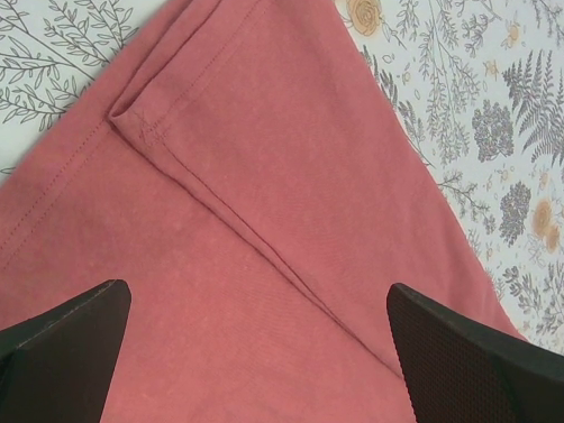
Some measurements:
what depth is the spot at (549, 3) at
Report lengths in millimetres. Its depth is about 426 millimetres.
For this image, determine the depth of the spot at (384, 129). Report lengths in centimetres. Depth: 30.9 centimetres.
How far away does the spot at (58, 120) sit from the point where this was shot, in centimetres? Somewhere near 18.5 centimetres.
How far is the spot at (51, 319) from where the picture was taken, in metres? Estimated at 0.101 metres.
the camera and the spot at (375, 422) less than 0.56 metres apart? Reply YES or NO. YES
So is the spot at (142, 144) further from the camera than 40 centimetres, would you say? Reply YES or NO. NO
